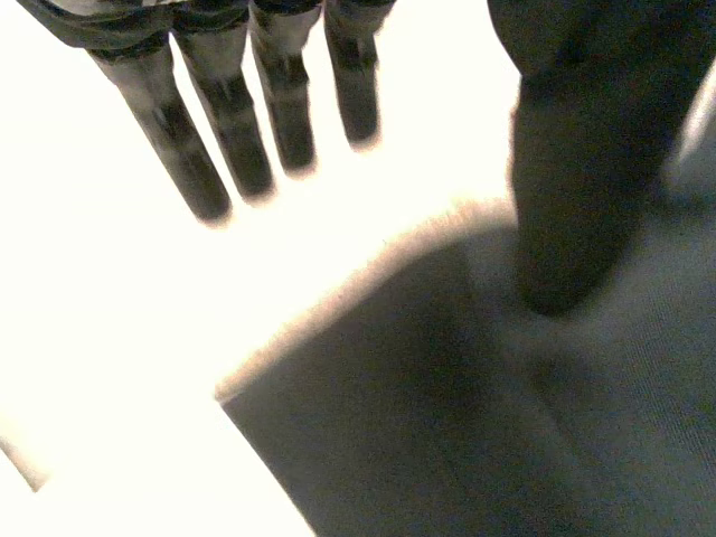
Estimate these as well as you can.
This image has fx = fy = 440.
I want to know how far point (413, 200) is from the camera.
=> Roughly 552 millimeters from the viewpoint.
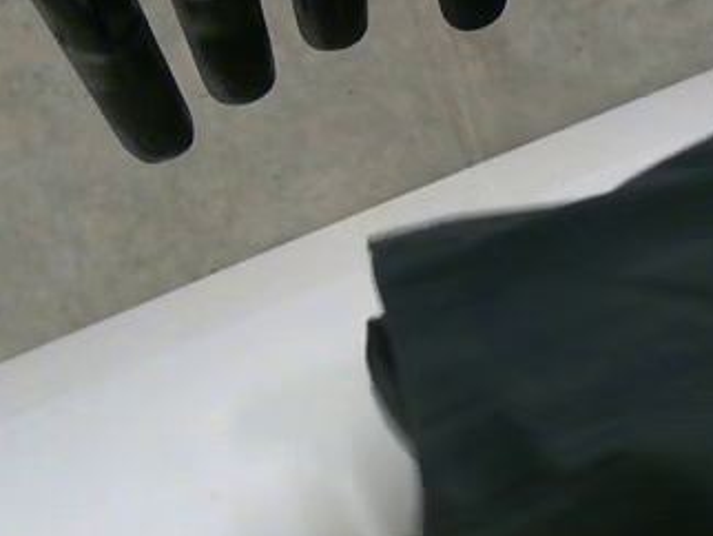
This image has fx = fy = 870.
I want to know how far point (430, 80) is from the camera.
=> Roughly 693 millimeters from the viewpoint.
